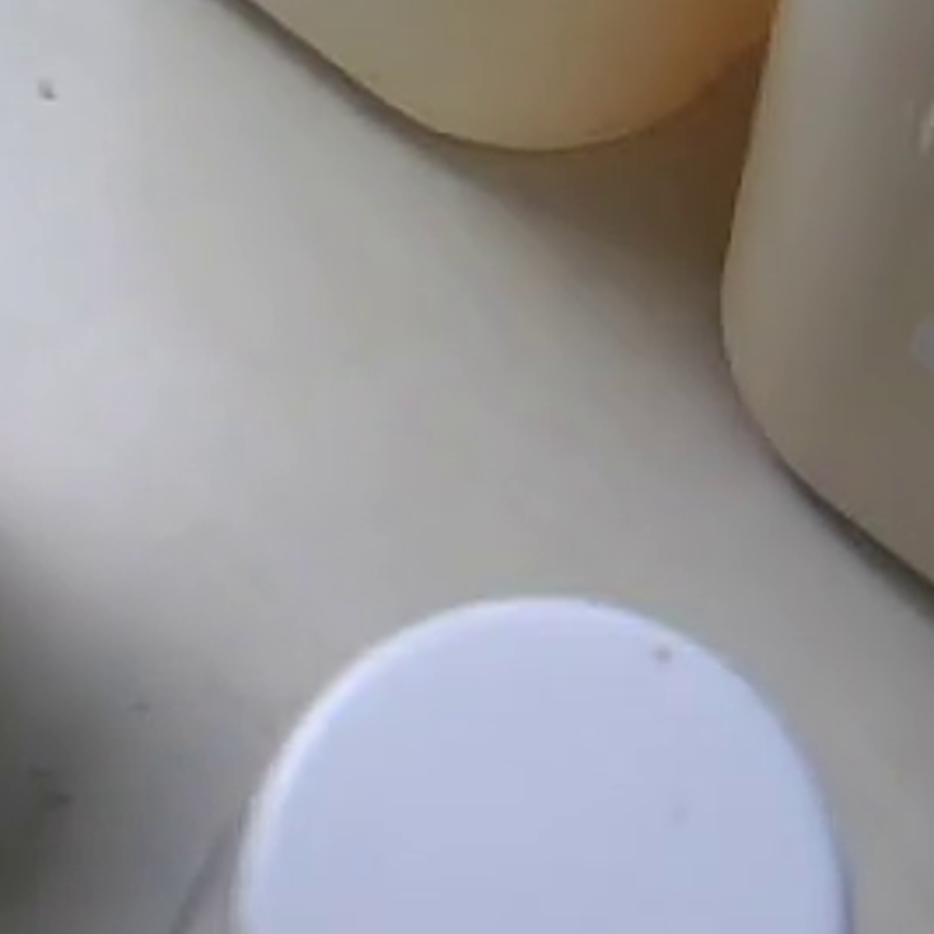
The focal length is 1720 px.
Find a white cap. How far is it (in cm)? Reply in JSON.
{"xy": [540, 914], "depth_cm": 10.4}
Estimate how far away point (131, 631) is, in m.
0.28
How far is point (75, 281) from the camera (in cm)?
31.6
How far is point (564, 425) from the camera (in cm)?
30.4
